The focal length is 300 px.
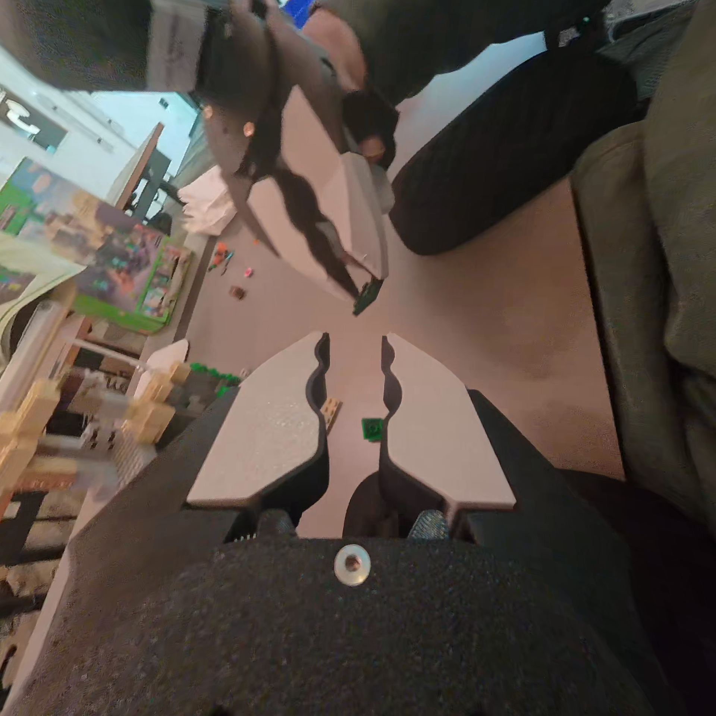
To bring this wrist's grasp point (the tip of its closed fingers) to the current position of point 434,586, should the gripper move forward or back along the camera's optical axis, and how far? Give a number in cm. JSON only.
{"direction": "back", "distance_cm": 9.7}

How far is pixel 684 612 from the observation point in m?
0.110

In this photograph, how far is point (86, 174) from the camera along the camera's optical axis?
3.894 meters

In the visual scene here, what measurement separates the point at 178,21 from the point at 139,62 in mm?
25

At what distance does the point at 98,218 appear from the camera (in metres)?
0.545

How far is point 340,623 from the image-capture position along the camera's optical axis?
43mm

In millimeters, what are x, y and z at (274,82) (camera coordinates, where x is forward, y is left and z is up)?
(141, 39, 129)

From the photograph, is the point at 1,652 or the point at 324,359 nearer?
the point at 324,359

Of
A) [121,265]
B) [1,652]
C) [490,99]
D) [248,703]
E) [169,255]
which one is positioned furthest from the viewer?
[1,652]

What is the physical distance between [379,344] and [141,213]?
2.124 meters

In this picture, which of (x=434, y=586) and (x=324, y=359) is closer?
(x=434, y=586)

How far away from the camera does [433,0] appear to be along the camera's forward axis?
18.3 cm

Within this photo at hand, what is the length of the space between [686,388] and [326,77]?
20.3 cm

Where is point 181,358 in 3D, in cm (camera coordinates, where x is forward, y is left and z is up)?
(50.0, 29.4, 0.0)

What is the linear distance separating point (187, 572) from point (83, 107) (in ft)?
20.477

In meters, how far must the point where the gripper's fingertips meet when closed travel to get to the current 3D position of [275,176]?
0.100

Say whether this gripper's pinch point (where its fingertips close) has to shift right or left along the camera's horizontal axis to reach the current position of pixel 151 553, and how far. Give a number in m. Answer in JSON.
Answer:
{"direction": "left", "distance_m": 0.035}

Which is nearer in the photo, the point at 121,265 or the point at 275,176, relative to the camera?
the point at 275,176

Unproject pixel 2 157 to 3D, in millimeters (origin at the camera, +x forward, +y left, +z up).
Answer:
(3350, 3965, 2235)

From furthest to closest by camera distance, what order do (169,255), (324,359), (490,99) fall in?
(169,255) > (490,99) > (324,359)

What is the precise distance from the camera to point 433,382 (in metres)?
0.097

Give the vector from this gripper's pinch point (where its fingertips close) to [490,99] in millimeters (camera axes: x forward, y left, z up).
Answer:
(116, -116, 214)

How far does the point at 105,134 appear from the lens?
4.106m

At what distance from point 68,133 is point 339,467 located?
5.889 metres

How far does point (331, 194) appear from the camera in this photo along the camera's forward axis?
0.461 ft

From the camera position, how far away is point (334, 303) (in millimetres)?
322

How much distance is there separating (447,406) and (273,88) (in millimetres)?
166
